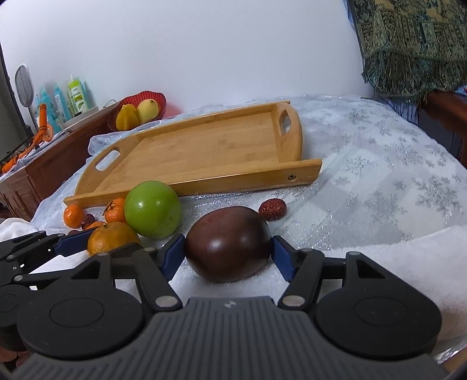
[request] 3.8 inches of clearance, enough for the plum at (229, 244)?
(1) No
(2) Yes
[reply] 2
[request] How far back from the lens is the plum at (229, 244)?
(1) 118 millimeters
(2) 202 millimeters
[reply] 1
